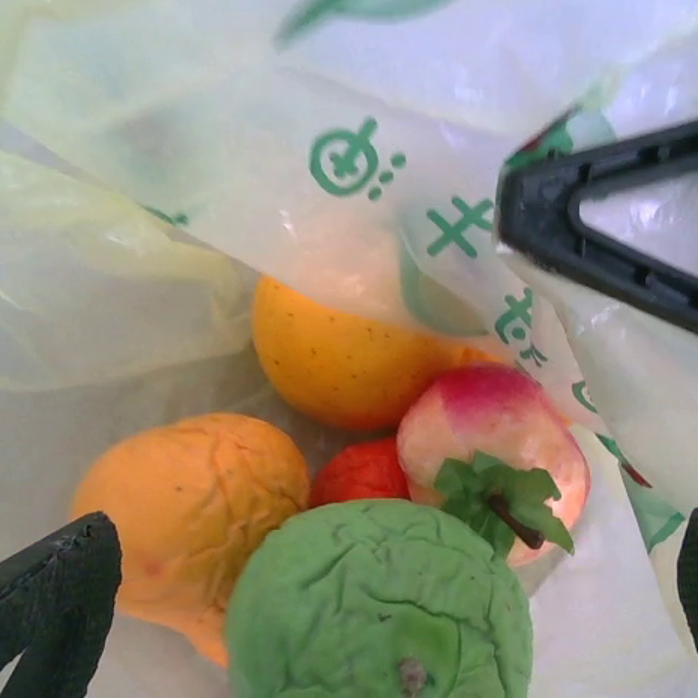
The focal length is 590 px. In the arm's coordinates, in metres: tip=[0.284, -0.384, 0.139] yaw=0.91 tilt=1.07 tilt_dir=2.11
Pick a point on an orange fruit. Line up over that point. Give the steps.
Orange fruit: at (194, 491)
Spot straight below the gripper: (309, 564)
Offset right in the picture ≈ -0.015 m
Offset up in the picture ≈ 0.021 m
Picture right, in the arm's axes = (cos(yaw), sin(yaw)) = (cos(0.91), sin(0.91)) = (0.614, 0.790)
Picture up, in the arm's axes = (-sin(yaw), cos(yaw)) = (-0.790, 0.614)
Move = offset right × picture right + offset up × picture up = -0.015 × (0.614, 0.790) + 0.021 × (-0.790, 0.614) = (-0.026, 0.001) m
Goal = tip + move = (0.284, -0.384) + (-0.026, 0.001) = (0.258, -0.383) m
Length of the move = √((-0.026)² + 0.001²) = 0.026 m
Lined up before moving (within 0.02 m)? 0.026 ≥ 0.02, so no
